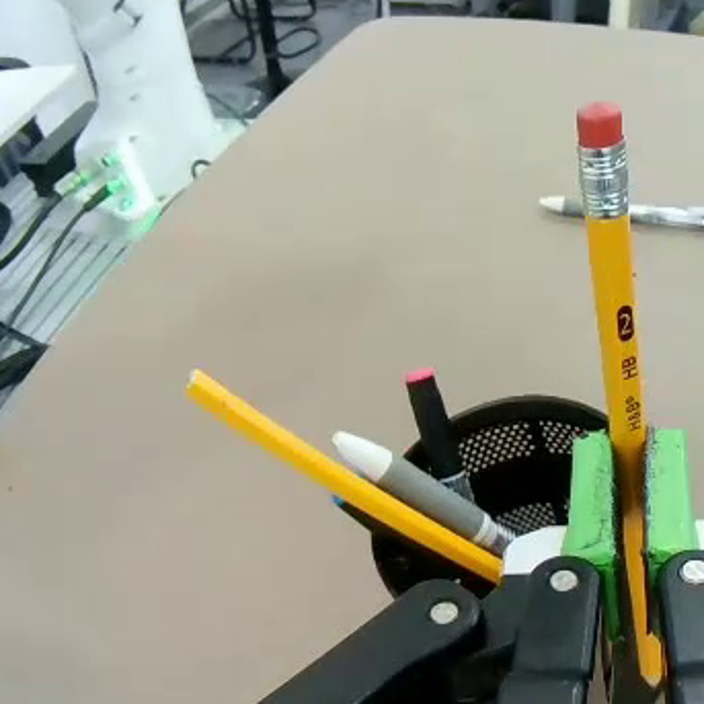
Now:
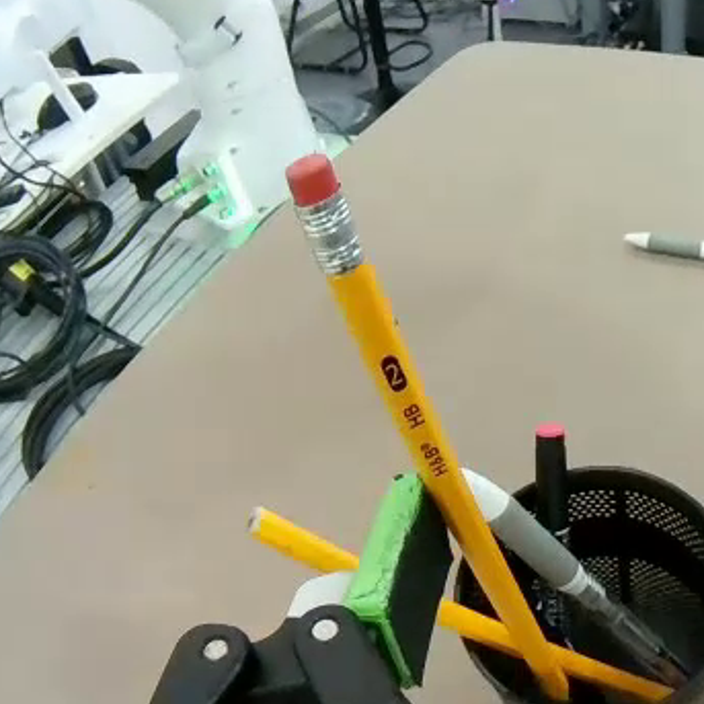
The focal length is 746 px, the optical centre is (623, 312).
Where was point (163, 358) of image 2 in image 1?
[74, 350]
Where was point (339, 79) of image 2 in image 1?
[228, 69]
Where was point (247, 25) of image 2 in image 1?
[146, 7]
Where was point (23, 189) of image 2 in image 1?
out of view
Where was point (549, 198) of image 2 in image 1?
[457, 167]
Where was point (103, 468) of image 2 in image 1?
[21, 469]
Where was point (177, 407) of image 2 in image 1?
[92, 399]
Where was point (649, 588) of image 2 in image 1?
hidden
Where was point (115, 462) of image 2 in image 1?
[33, 461]
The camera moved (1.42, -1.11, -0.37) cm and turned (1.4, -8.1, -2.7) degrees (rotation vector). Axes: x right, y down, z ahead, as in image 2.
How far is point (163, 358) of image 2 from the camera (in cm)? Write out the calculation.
In image 1: (74, 350)
Lens distortion: too large to triangulate
Depth ~ 41.7 cm
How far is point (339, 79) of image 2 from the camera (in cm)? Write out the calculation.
In image 1: (228, 69)
Lens distortion: too large to triangulate
Depth ~ 257.0 cm
